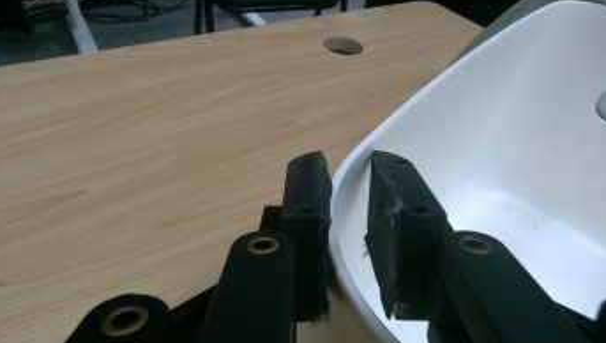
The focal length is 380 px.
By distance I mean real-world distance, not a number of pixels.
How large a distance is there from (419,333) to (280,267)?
0.557ft

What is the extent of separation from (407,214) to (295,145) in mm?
256

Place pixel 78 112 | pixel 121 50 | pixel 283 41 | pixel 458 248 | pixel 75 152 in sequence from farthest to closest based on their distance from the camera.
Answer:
pixel 283 41 → pixel 121 50 → pixel 78 112 → pixel 75 152 → pixel 458 248

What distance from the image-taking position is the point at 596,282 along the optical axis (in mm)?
233

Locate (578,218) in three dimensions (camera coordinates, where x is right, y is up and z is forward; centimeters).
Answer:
(18.8, -3.2, 25.5)

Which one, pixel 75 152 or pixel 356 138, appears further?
pixel 356 138

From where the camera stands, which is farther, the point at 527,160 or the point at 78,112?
the point at 78,112

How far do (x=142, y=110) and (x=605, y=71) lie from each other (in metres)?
0.342

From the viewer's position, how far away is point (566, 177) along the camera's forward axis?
0.254m

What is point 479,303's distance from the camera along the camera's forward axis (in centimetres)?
5.6

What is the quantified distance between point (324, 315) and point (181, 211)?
203mm

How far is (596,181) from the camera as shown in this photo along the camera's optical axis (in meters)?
0.244

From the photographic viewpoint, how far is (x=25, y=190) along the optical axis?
0.263 m

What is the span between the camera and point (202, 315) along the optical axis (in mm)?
67

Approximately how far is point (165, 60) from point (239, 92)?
0.312 ft

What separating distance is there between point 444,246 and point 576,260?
23.3 cm

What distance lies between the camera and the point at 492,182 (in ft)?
0.864

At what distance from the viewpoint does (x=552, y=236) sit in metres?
0.254

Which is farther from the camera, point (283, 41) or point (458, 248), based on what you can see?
point (283, 41)

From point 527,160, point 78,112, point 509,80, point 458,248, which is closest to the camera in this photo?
point 458,248

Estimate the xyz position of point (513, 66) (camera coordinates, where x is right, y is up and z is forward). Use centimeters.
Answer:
(12.1, 6.0, 21.6)

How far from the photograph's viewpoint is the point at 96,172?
0.281 meters

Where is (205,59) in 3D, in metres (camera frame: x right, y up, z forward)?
(-0.104, 0.121, 0.413)
